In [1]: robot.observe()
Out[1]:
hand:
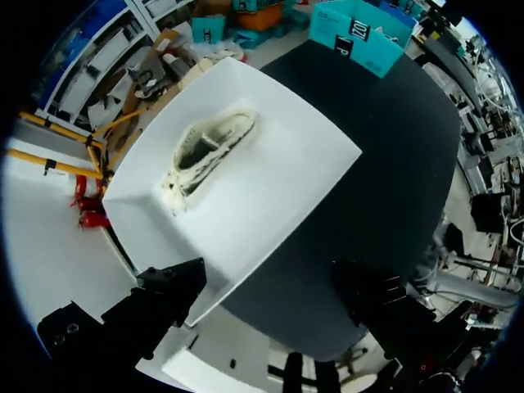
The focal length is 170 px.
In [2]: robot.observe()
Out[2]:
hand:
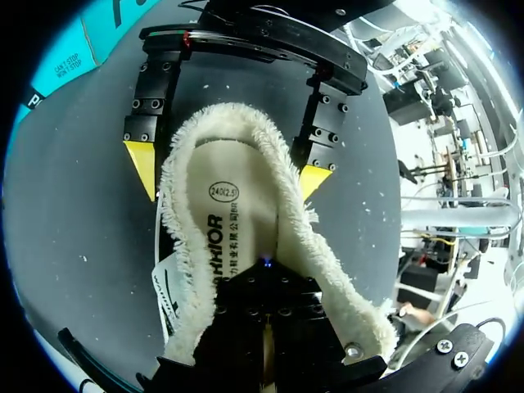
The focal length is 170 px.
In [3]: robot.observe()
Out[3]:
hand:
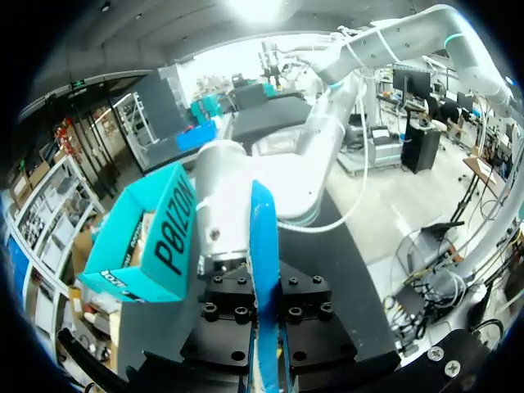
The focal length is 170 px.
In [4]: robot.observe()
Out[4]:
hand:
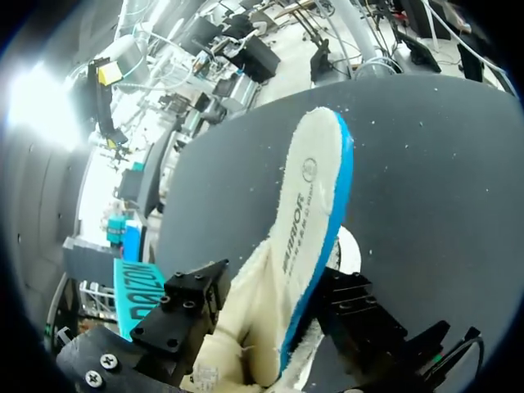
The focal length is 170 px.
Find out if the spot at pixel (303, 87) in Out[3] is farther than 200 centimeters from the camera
yes
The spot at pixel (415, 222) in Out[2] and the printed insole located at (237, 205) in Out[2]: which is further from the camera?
spot at pixel (415, 222) in Out[2]
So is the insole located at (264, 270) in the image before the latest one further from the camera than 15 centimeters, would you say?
no
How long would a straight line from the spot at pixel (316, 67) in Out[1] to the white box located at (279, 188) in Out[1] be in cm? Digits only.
38.5
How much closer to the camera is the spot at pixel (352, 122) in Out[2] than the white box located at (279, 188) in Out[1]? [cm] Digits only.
17.1
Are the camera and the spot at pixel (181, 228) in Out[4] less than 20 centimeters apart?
no
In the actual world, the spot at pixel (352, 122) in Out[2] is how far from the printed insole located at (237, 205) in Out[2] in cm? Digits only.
17.7
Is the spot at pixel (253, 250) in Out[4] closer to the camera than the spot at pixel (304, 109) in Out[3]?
yes
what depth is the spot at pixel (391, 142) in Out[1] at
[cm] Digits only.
36.2
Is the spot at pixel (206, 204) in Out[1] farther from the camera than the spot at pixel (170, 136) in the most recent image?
no
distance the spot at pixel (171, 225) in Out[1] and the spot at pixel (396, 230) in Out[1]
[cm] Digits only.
54.0
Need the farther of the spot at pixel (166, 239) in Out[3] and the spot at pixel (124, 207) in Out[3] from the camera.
spot at pixel (124, 207) in Out[3]
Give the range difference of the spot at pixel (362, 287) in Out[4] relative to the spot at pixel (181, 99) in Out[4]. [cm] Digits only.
-284.5
